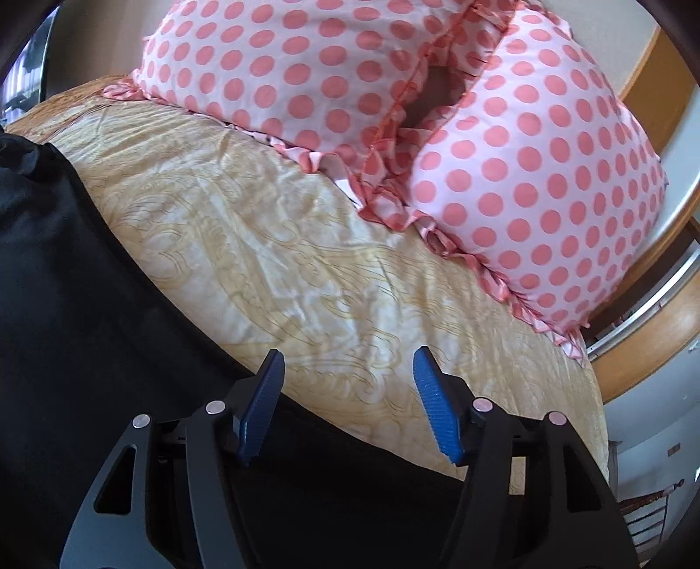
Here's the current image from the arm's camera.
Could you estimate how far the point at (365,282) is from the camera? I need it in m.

0.204 meters

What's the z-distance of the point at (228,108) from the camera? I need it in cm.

24.0 centimeters

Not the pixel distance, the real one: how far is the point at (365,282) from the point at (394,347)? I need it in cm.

5.4 centimeters

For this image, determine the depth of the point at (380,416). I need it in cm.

14.4 centimeters

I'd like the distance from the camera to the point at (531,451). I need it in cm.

5.8 centimeters

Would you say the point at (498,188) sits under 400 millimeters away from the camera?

Yes

